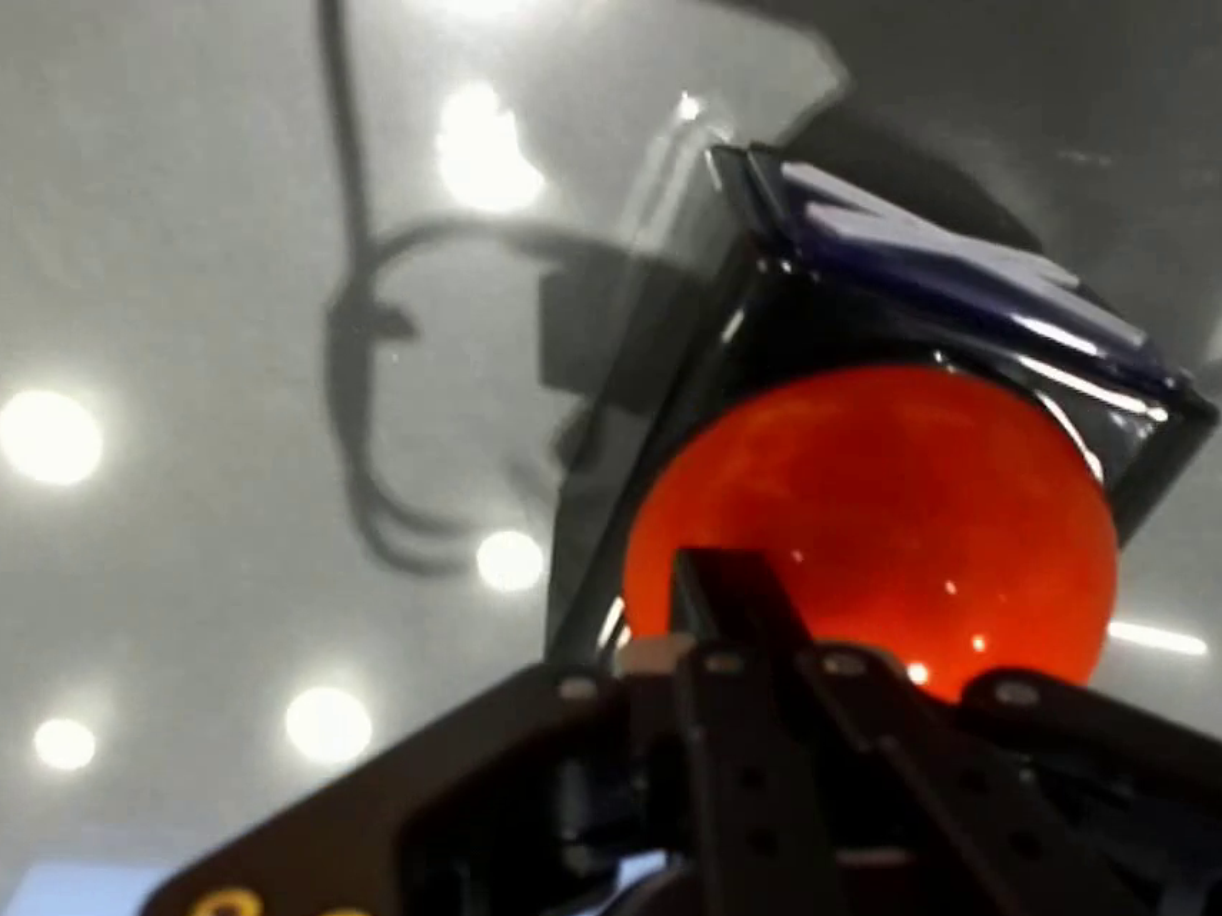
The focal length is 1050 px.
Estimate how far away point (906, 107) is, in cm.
23.6
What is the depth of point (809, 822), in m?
0.092
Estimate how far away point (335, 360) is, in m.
0.278
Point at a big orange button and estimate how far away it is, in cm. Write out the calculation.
Location: (875, 495)
Edges: (658, 477), (1116, 569)
Size in the image = sqrt((1116 - 658)^2 + (569 - 477)^2) = 467 px
Actual size ≈ 7.7 cm
Depth = focal length * actual size / size in the image = 1050 * 7.7 / 467 = 17.3 cm
